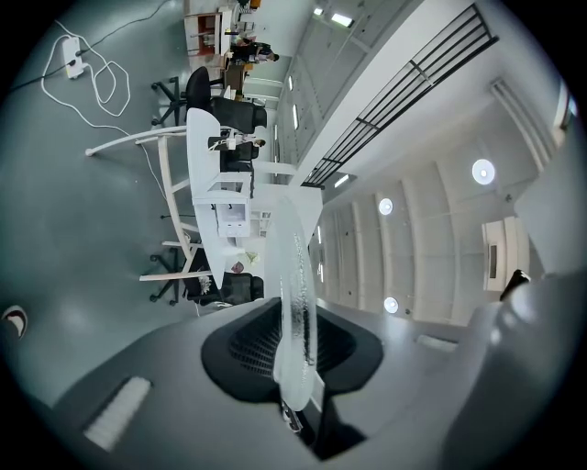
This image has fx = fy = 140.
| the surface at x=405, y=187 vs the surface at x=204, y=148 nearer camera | the surface at x=204, y=148 |
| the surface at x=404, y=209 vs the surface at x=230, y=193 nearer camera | the surface at x=230, y=193 |
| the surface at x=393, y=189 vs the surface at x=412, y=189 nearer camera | the surface at x=412, y=189 |
